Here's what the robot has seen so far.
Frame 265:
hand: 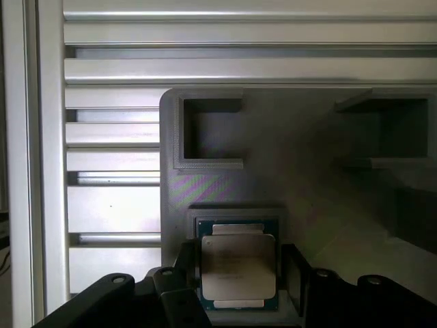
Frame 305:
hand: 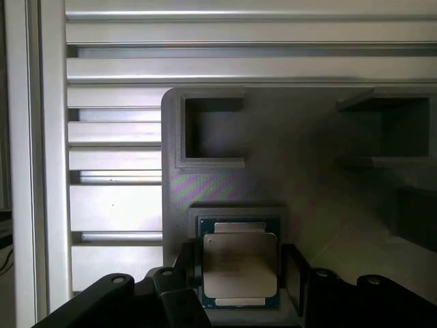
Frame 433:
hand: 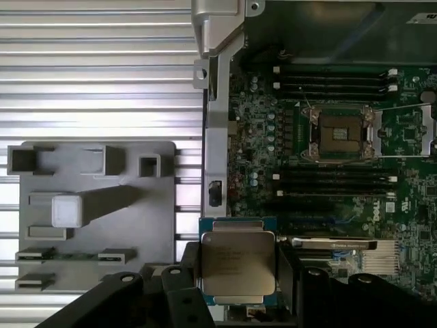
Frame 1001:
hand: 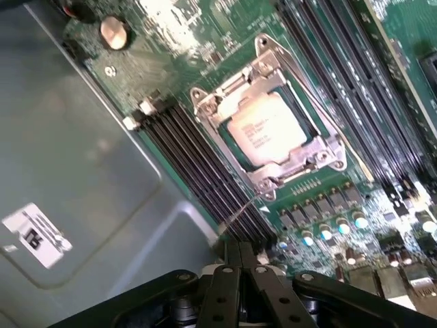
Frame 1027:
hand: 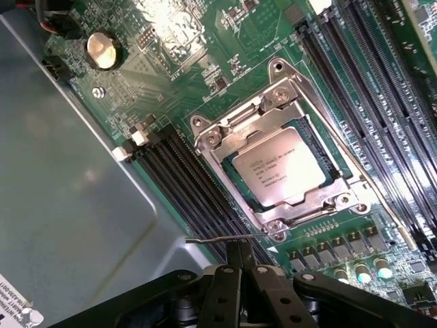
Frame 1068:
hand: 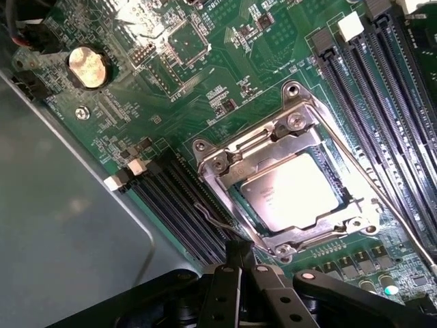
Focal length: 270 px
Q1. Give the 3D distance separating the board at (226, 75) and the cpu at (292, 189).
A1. Roughly 68 mm

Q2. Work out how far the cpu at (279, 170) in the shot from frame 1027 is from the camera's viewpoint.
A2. Roughly 154 mm

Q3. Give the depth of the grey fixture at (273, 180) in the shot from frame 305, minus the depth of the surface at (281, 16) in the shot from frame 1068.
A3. 50 mm

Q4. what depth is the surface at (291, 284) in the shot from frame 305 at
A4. Roughly 122 mm

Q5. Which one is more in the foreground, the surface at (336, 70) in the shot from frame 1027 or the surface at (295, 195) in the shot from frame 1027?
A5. The surface at (336, 70) in the shot from frame 1027

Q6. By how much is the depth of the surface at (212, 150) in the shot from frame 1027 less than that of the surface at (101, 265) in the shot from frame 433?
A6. 203 mm

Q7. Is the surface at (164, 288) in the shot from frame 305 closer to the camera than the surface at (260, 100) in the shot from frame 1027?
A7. Yes

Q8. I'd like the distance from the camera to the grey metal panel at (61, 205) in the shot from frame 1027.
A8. Roughly 144 mm

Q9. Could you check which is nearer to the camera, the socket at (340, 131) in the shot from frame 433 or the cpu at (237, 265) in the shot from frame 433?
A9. The cpu

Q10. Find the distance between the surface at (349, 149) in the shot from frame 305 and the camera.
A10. Roughly 162 mm

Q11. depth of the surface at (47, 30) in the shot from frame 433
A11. Roughly 380 mm

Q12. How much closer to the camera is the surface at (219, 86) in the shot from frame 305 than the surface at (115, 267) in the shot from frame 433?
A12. 198 mm

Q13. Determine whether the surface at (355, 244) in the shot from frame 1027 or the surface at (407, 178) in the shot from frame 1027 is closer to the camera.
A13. The surface at (407, 178) in the shot from frame 1027

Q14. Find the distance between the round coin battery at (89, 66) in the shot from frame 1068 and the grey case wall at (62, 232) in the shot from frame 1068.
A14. Roughly 84 mm

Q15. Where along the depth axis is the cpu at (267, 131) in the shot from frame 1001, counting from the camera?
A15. Roughly 180 mm

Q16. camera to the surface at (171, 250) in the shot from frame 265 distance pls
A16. Roughly 163 mm

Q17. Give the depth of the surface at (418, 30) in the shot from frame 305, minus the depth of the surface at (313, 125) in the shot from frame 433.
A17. -186 mm

